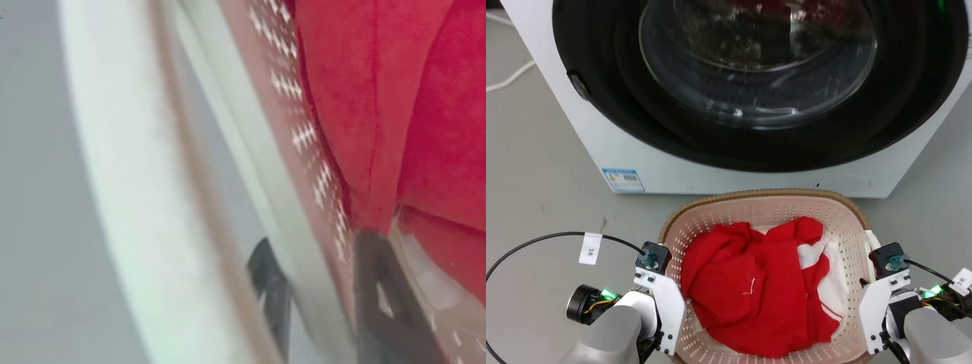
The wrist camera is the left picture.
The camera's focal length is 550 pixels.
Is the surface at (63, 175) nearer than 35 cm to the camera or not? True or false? False.
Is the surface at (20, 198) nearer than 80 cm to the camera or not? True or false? True.
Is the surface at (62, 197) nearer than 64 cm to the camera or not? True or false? True.
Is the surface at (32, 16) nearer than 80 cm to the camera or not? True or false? True.
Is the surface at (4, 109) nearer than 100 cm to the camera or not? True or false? True.
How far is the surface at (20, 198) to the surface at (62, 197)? 2.9 cm.
